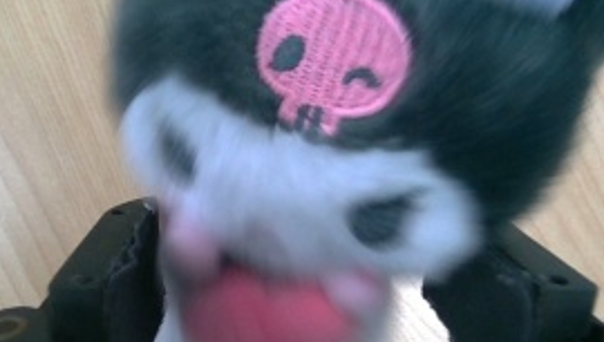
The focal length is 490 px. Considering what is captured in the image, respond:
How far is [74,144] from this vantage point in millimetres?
226

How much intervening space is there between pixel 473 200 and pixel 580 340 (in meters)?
0.03

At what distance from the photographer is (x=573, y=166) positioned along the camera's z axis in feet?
0.84

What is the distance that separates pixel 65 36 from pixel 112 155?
6.1 cm

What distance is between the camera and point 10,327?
0.199ft

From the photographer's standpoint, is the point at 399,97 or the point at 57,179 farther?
the point at 57,179

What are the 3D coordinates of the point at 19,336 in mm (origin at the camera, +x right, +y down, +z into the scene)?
(-37, 22, 59)

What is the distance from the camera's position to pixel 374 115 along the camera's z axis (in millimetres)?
74

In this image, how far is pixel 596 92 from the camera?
25.9cm

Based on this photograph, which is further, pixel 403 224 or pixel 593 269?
pixel 593 269

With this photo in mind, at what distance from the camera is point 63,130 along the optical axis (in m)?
0.23

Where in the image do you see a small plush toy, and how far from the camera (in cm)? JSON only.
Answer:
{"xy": [316, 146], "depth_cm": 7.5}

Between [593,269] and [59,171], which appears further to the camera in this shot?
[593,269]

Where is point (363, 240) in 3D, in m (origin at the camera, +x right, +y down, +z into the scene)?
(0.010, 0.011, 0.078)

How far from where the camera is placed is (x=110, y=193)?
22.7cm

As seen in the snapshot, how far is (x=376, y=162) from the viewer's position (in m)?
0.07

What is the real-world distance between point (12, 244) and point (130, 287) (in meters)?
0.18
